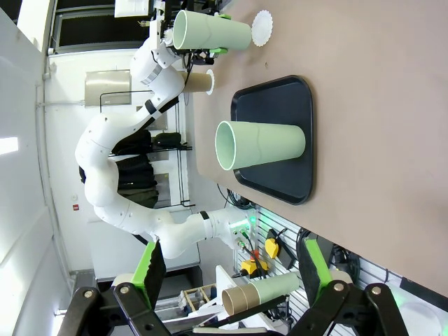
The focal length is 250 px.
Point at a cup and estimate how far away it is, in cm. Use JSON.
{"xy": [245, 143], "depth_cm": 40.9}
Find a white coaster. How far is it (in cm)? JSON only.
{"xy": [262, 26], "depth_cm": 54.5}
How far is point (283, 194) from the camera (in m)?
0.561
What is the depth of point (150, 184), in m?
3.779
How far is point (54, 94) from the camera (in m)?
3.415
